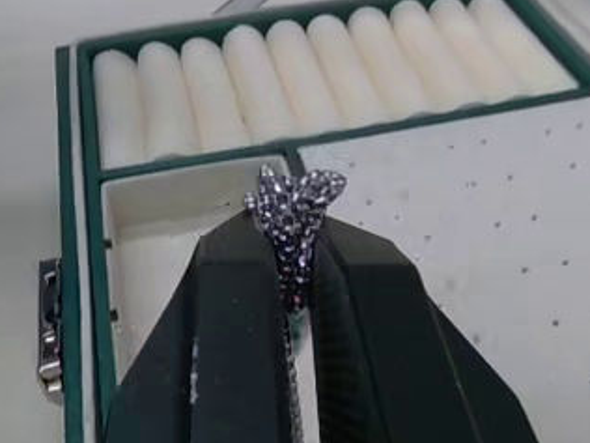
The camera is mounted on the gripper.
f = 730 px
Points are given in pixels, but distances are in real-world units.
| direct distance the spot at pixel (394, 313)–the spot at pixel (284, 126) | 0.139 m |
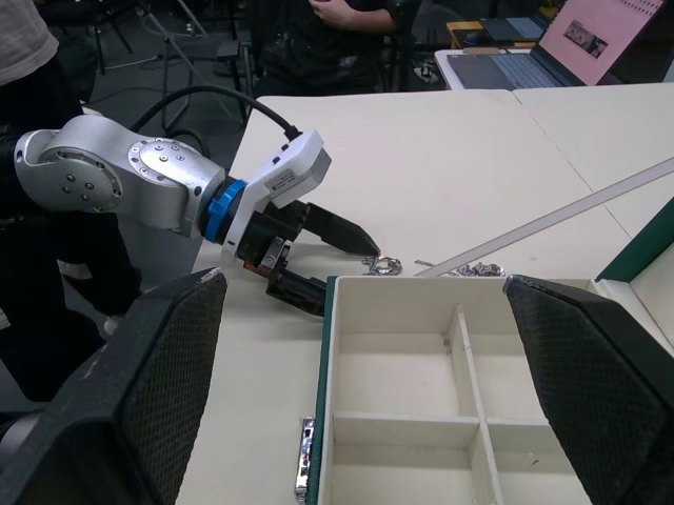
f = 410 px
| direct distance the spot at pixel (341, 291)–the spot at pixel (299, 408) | 0.078 m |
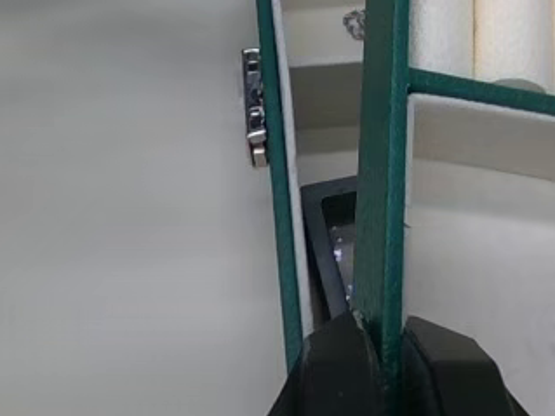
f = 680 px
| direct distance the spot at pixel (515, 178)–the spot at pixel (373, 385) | 0.067 m |
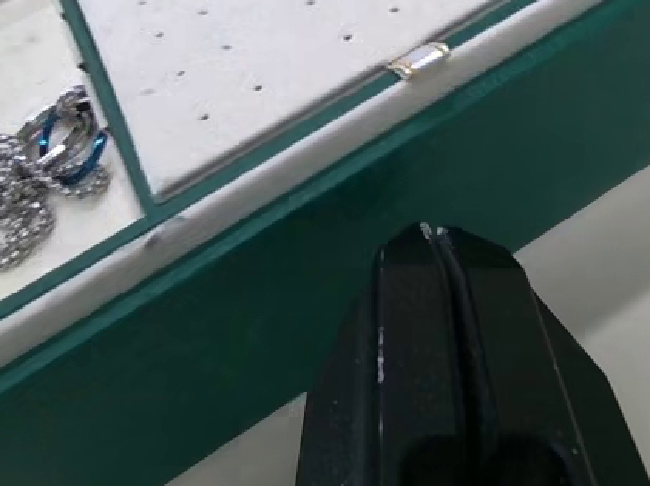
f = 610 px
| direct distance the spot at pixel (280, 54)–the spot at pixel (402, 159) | 0.028 m |
